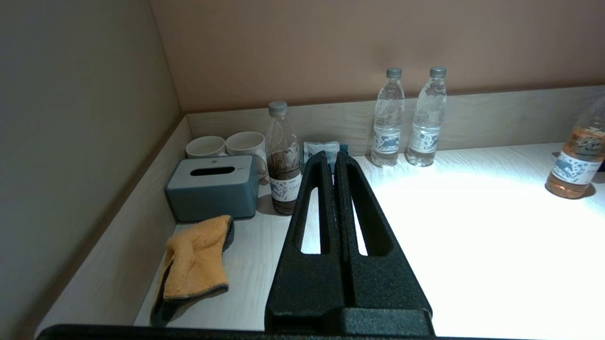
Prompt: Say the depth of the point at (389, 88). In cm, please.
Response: About 66.6 centimeters

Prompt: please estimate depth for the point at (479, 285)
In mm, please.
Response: About 480 millimeters

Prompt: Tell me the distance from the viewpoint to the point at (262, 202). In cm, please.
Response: About 67.1 centimeters

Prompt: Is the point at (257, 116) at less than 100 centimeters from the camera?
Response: Yep

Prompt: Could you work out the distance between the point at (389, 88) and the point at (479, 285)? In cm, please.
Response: About 41.6 centimeters

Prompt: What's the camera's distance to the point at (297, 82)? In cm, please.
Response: About 70.4 centimeters

